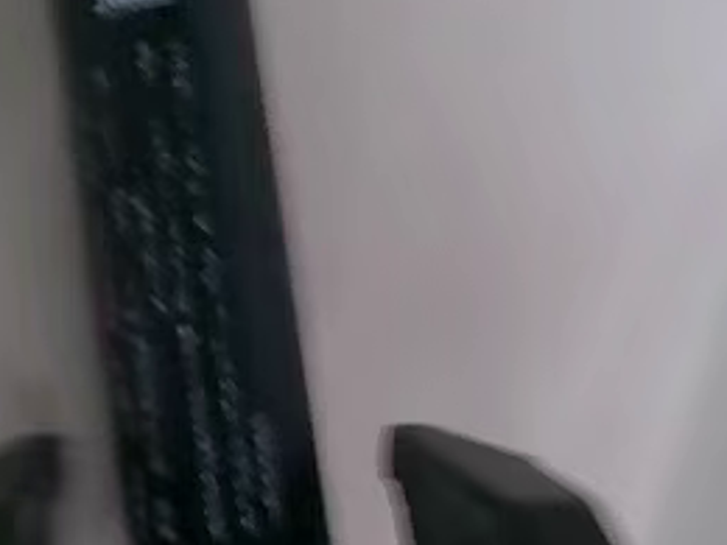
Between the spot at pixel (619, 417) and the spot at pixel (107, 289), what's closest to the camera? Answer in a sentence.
Measured from the camera, the closer of the spot at pixel (619, 417) and the spot at pixel (107, 289) is the spot at pixel (107, 289).
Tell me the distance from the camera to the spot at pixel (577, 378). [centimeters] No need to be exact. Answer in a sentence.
The depth of the spot at pixel (577, 378) is 13 cm.
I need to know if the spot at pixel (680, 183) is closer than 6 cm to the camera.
nope
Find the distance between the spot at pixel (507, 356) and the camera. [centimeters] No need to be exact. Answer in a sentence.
The distance between the lens and the spot at pixel (507, 356) is 12 cm.
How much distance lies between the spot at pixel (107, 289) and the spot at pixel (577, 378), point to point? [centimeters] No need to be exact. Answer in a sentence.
The real-world distance between the spot at pixel (107, 289) and the spot at pixel (577, 378) is approximately 6 cm.
